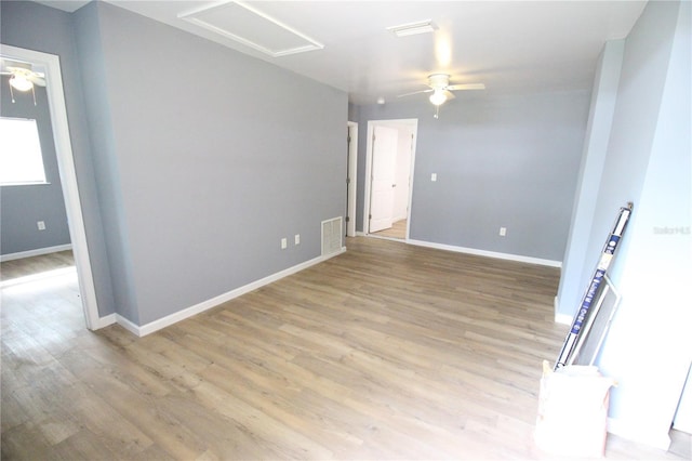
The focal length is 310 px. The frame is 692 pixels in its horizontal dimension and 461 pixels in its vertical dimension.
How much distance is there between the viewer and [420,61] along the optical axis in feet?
10.0

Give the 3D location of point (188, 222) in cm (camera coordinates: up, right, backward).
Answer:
(7, -138, -274)

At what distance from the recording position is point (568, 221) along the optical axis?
4.40m

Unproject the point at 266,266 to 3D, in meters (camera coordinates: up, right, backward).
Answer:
(-0.42, -0.93, -3.64)

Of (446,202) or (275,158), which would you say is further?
(446,202)

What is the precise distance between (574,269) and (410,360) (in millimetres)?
1768

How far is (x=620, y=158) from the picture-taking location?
6.66 feet

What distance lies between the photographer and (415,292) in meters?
3.55

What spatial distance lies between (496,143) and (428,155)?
1029mm

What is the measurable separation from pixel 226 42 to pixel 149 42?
2.07ft

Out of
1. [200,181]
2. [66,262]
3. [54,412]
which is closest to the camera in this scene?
[54,412]

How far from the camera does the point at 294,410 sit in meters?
1.85

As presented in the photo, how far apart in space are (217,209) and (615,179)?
313 centimetres

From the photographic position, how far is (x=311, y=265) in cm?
434

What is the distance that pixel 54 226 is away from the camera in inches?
182

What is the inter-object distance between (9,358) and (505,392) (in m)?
3.46

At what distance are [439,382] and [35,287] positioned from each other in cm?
424

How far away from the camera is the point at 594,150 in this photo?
257 cm

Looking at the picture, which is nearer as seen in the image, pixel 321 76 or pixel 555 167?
pixel 321 76

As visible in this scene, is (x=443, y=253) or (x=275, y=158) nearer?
(x=275, y=158)

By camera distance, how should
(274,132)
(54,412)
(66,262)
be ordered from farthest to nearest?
1. (66,262)
2. (274,132)
3. (54,412)

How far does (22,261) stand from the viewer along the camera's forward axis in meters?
4.19

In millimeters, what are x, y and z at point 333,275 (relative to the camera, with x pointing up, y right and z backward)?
(-580, -161, -4043)
